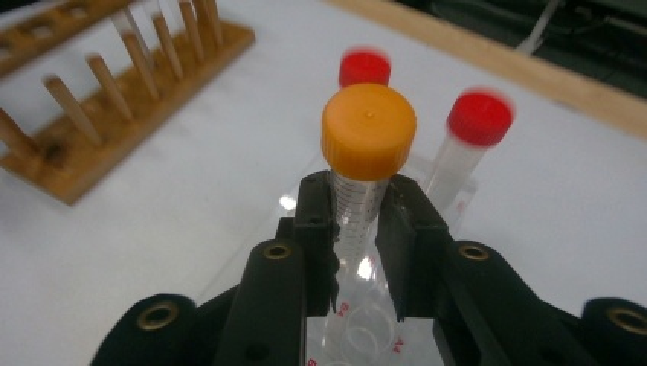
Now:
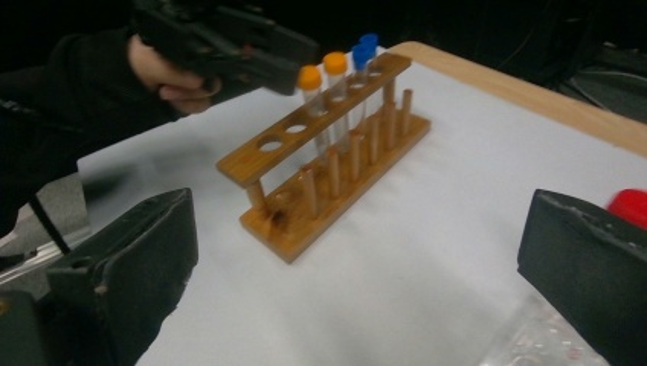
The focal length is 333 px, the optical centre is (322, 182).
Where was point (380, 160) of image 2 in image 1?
[190, 75]
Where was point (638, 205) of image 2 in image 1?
[362, 66]
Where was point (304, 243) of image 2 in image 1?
[87, 178]
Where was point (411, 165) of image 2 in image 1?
[230, 79]
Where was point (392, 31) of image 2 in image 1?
out of view
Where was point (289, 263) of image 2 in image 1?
[69, 203]
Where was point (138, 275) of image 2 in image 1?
on the gripper
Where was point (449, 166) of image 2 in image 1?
[271, 78]
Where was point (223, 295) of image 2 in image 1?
out of view
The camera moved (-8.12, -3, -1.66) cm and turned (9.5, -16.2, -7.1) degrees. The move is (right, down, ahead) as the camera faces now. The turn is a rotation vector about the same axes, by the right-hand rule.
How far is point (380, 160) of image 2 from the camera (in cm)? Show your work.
In image 1: (190, 75)
Lens distortion: small
With the camera's turn undone = (190, 75) rotated by (-9.5, 16.2, 7.1) degrees = (303, 130)
Parallax in x = 303 - 380 = -77 px
Pixels from centre = 303 - 322 = -19 px
Depth = (focal length * move right - pixels from centre * move ahead) / parallax = (333 * (-8.12) - (-19) * (-1.66)) / (-77) = (-2703.96 - 31.54) / (-77) = -2735.5 / (-77) = 35.5 cm
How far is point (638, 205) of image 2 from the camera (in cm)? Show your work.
In image 1: (362, 66)
Lens distortion: small
With the camera's turn undone = (362, 66) rotated by (-9.5, 16.2, 7.1) degrees = (471, 130)
Parallax in x = 471 - 638 = -167 px
Pixels from centre = 471 - 322 = 149 px
Depth = (focal length * move right - pixels from centre * move ahead) / parallax = (333 * (-8.12) - 149 * (-1.66)) / (-167) = (-2703.96 - (-247.34)) / (-167) = -2456.62 / (-167) = 14.7 cm
